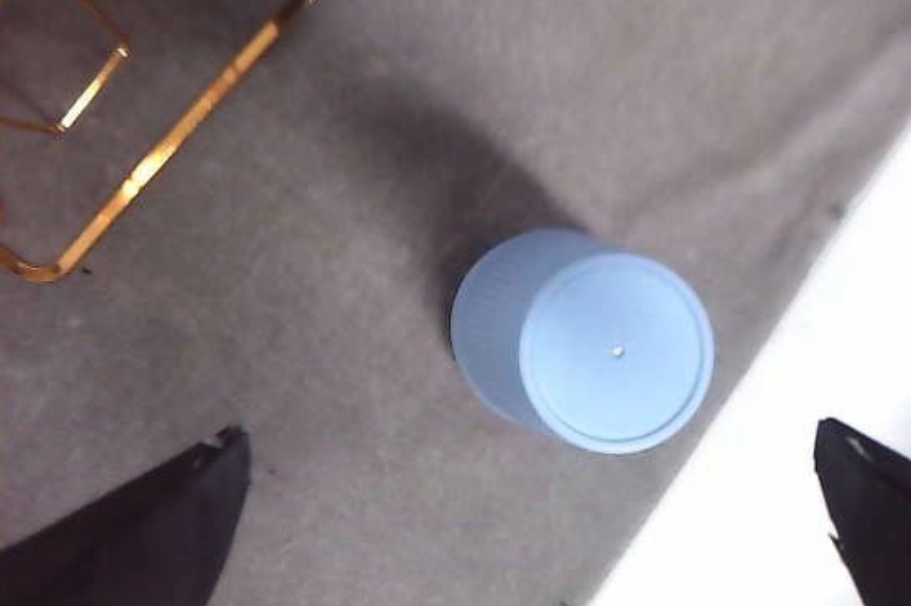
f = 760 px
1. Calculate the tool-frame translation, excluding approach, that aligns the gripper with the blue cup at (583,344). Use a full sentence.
The sideways and vertical offset from the gripper's axis to the blue cup at (583,344) is 1.3 cm to the right and 2.5 cm down.
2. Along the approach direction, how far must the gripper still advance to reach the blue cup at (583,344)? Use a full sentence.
Measured along the approach axis, the fingertips are short of the blue cup at (583,344) by 8.6 cm.
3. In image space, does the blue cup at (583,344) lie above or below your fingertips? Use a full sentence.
The blue cup at (583,344) appears above the fingertips in the picture.
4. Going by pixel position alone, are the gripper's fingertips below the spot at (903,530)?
No.
